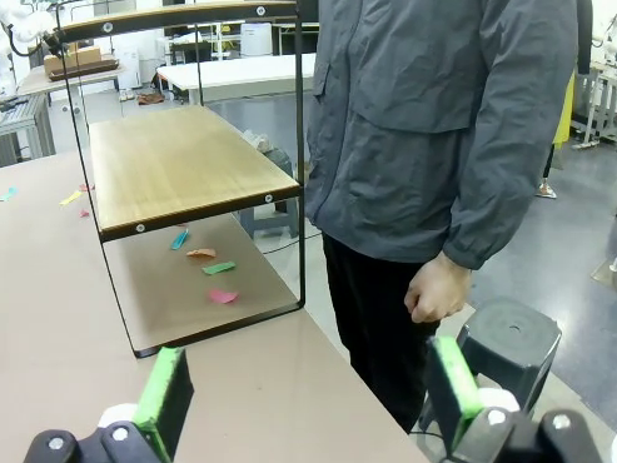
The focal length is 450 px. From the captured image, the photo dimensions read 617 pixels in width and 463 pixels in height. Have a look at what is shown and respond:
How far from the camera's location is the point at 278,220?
2396mm

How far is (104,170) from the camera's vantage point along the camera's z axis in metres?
0.501

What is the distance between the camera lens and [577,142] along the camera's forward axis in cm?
367.4

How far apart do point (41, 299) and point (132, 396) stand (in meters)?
0.232

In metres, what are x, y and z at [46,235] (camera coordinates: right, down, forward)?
(-0.443, 0.009, 0.676)

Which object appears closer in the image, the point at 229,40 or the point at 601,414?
the point at 601,414

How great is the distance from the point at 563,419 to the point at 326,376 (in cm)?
37.0

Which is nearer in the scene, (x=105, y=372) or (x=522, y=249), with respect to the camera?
(x=105, y=372)

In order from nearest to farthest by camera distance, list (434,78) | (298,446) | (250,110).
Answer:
1. (298,446)
2. (434,78)
3. (250,110)

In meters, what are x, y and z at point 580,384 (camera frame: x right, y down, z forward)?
(0.955, 0.537, 1.319)

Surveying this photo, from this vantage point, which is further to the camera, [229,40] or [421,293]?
[229,40]

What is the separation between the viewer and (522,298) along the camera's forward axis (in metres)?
1.771

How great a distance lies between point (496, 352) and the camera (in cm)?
105.8

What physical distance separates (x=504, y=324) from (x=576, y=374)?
0.542 m

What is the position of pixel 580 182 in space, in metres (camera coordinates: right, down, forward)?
(1.993, -0.353, 2.878)

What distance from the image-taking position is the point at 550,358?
1077 mm

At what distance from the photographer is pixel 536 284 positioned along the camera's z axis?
1.853 meters

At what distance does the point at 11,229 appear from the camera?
27.40 inches

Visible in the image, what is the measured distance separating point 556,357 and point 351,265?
1.157 m

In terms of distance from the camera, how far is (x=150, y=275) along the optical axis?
0.592m

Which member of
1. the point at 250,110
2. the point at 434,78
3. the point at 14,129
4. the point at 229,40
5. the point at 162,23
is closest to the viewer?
the point at 162,23

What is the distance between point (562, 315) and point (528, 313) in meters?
0.646

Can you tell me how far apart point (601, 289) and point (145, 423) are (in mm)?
2200
